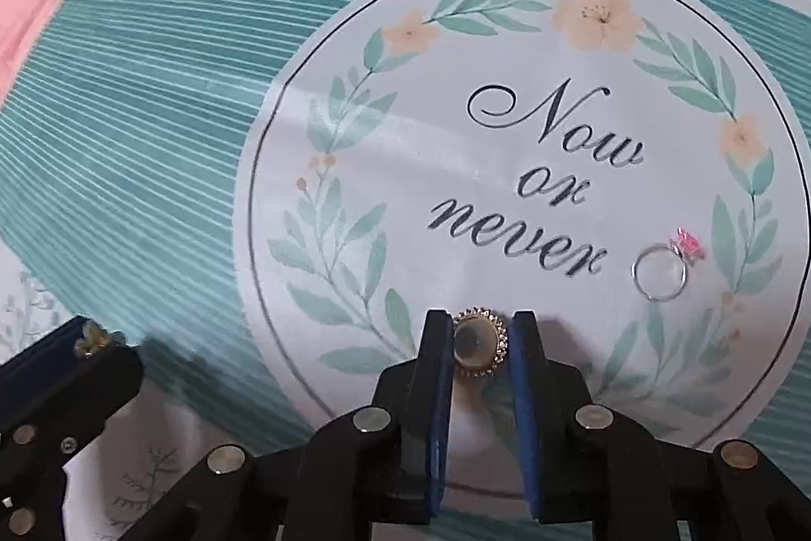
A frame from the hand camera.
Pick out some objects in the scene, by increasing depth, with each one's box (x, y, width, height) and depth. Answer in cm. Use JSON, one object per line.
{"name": "jewelry", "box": [74, 319, 51, 39], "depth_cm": 11.0}
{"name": "jewelry", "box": [453, 307, 55, 70], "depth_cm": 12.6}
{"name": "jewelry", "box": [631, 228, 74, 75], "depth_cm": 13.5}

